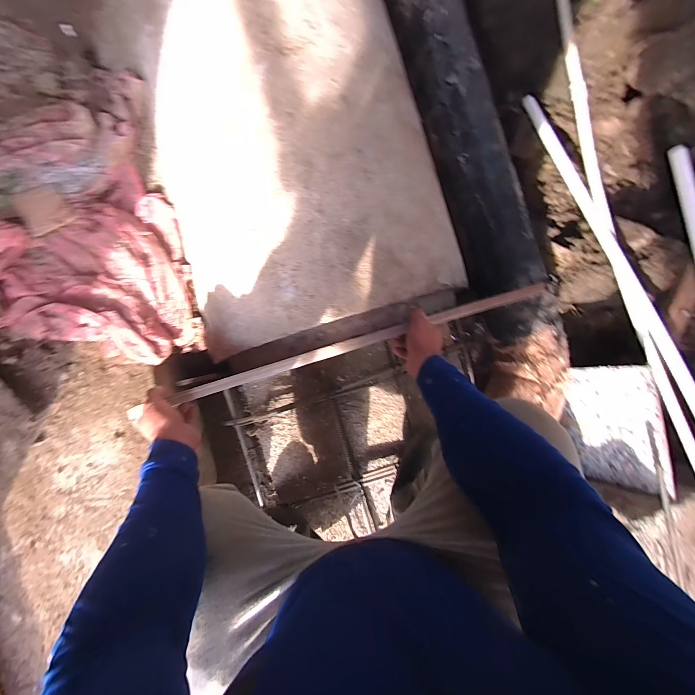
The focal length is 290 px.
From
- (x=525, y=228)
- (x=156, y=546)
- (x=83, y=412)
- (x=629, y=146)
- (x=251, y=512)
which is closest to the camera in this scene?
(x=156, y=546)

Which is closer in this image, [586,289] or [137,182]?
[137,182]

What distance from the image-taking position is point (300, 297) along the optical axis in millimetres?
531

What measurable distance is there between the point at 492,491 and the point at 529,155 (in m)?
0.990

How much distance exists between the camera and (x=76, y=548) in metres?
0.582

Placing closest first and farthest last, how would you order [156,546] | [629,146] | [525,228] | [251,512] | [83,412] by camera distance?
[156,546] < [251,512] < [83,412] < [525,228] < [629,146]

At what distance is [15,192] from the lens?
586 millimetres

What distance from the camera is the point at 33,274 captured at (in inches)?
23.16

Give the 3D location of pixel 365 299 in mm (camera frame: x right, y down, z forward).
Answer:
(32, -87, 528)

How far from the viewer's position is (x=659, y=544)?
654mm

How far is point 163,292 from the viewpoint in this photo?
0.636 meters

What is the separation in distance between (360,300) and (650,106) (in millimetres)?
996

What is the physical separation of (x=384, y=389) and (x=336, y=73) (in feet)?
2.296

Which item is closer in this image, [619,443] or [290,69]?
[290,69]

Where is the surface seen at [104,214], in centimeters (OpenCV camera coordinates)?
(-51.2, -28.1, 61.4)

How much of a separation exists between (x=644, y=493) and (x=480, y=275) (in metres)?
0.677

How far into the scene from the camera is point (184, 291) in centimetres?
64.6

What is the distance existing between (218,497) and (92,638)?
21.7cm

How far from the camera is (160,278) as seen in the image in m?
0.629

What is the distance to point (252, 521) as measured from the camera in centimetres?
47.7

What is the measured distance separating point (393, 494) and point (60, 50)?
1241 mm

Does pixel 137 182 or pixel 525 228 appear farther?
pixel 525 228

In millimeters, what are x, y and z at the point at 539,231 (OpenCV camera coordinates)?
(572, -347, 871)
